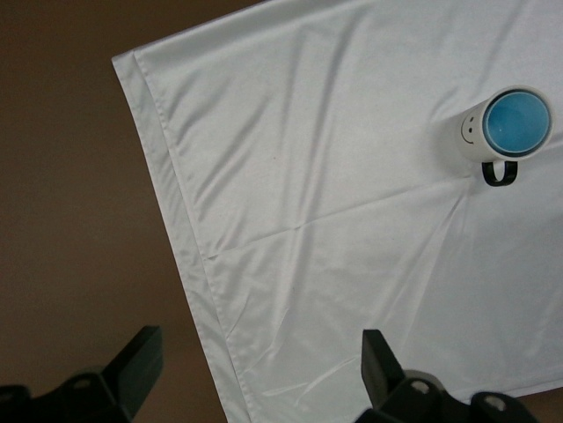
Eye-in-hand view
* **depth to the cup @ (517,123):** 18 in
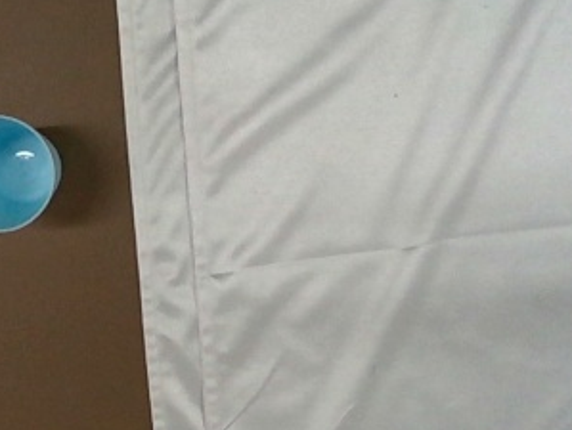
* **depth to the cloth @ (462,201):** 23 in
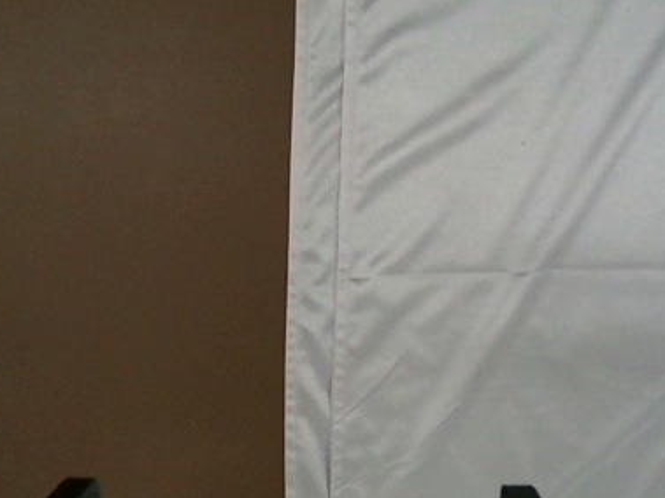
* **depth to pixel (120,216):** 24 in
